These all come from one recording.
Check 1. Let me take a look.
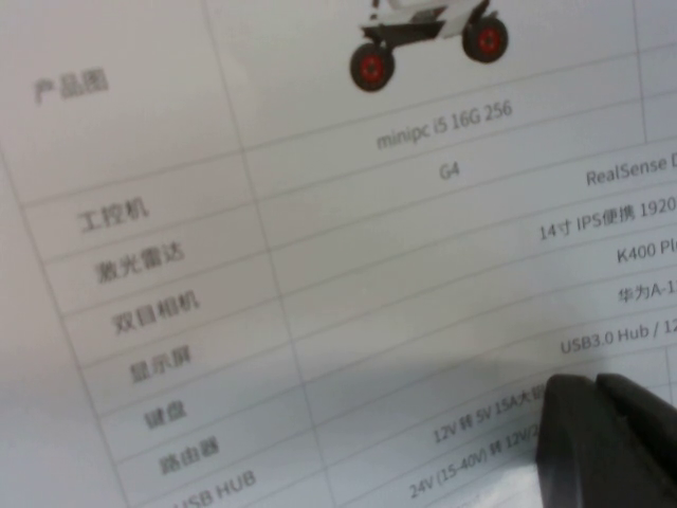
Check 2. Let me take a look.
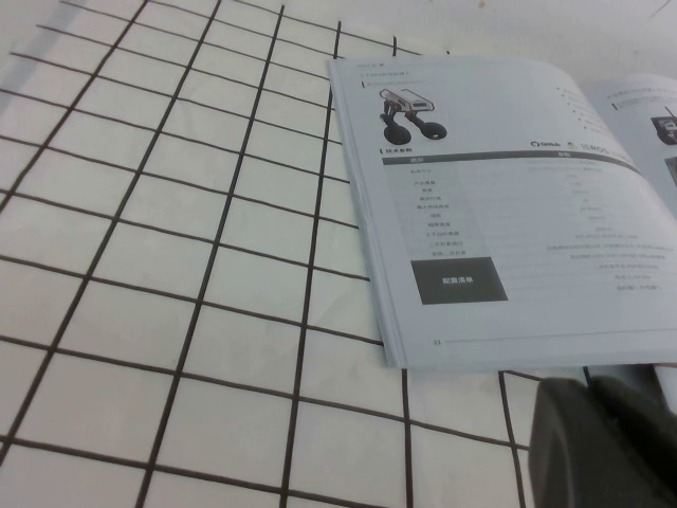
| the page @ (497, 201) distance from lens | 375 mm |
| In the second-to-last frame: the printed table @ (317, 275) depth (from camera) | 103 mm |
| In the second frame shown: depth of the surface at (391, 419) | 270 mm |
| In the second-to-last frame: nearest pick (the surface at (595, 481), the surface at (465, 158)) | the surface at (595, 481) |
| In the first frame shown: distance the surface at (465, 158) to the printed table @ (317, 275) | 31 mm |
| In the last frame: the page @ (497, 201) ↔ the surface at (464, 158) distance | 45 mm |
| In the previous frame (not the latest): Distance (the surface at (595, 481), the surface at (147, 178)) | 73 mm |
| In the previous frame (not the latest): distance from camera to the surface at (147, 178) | 94 mm |
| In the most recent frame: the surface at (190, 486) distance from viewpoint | 228 mm |
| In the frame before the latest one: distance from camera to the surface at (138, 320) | 98 mm |
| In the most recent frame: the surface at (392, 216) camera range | 361 mm |
